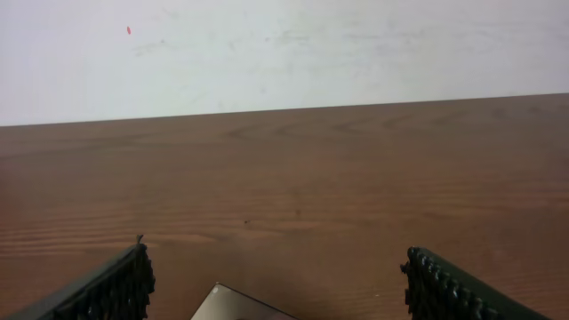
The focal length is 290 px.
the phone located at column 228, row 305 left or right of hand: left
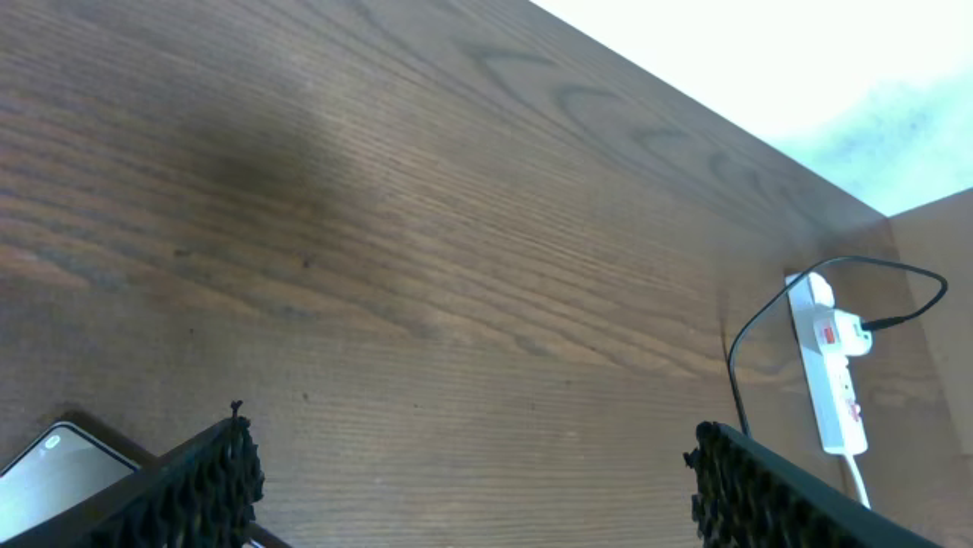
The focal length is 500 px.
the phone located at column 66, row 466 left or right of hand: left
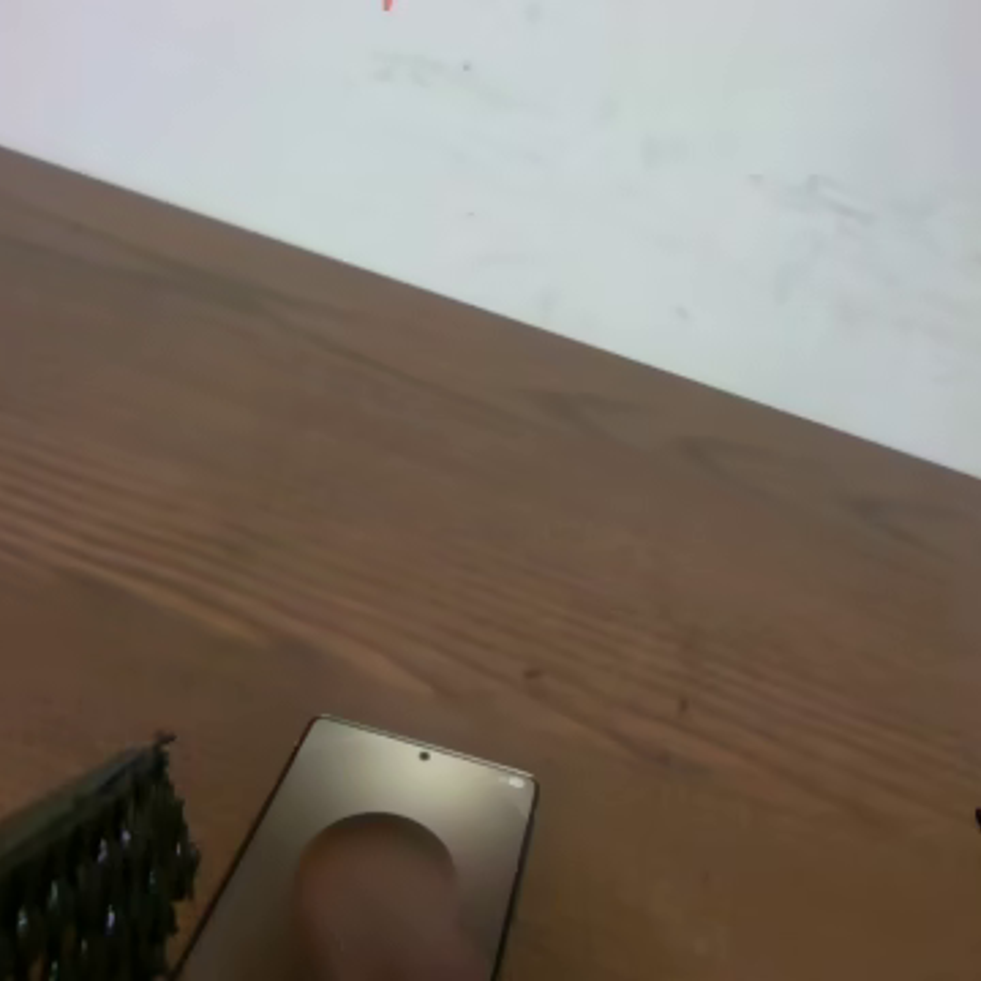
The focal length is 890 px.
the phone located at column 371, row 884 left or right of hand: left
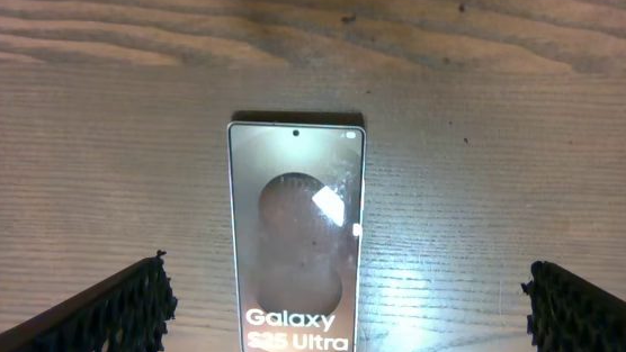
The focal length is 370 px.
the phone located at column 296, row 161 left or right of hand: left
